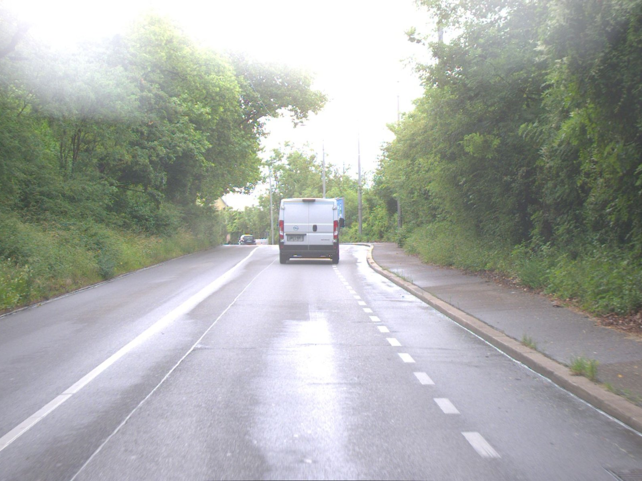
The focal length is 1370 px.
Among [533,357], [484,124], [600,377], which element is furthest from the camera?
[484,124]

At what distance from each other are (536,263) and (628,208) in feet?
14.5

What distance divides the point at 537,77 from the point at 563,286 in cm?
495

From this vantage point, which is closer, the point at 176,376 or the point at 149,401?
the point at 149,401

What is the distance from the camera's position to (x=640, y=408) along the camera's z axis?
10.5m

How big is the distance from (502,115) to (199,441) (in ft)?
65.4

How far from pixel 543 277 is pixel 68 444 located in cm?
1675

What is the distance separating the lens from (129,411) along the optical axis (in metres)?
10.8

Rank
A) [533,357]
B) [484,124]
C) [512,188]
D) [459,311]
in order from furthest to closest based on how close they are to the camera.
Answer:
[512,188]
[484,124]
[459,311]
[533,357]

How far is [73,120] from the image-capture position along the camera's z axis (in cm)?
4014

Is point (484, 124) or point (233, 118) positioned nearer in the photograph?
point (484, 124)

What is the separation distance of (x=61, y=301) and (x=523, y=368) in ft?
52.4

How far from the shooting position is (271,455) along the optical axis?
8.72 meters

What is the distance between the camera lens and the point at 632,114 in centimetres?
2068

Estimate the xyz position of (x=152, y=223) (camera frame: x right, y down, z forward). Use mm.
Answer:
(-7341, -721, 59764)

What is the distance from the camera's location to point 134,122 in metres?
52.3

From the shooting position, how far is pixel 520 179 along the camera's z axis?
29.0m

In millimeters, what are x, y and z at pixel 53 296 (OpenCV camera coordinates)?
(-5622, 1178, 28906)

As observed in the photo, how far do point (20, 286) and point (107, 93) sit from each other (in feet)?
56.2

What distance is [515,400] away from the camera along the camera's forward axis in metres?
11.6

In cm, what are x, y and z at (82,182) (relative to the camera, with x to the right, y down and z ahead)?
(-733, -176, 4215)

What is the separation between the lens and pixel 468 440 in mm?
9335

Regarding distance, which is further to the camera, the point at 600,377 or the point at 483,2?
the point at 483,2
